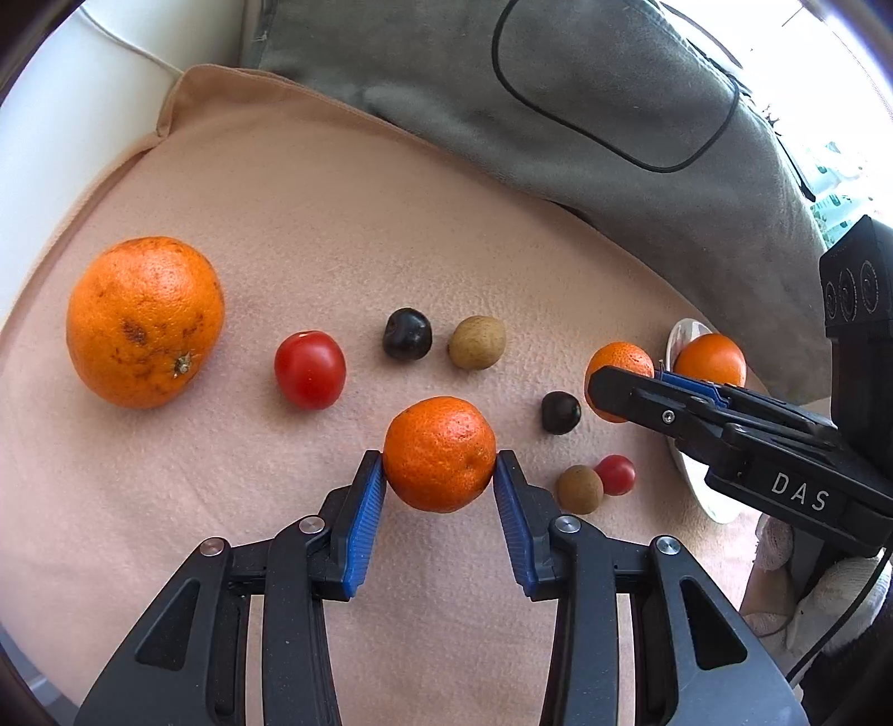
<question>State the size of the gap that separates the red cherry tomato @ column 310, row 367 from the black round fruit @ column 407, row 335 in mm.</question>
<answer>24</answer>
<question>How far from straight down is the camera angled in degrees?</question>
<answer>30</answer>
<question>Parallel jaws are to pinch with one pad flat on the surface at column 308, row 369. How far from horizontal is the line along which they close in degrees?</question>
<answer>67</answer>
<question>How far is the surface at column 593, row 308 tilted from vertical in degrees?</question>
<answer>90</answer>
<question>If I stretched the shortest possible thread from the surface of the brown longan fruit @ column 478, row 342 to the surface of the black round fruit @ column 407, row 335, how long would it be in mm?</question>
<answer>11</answer>
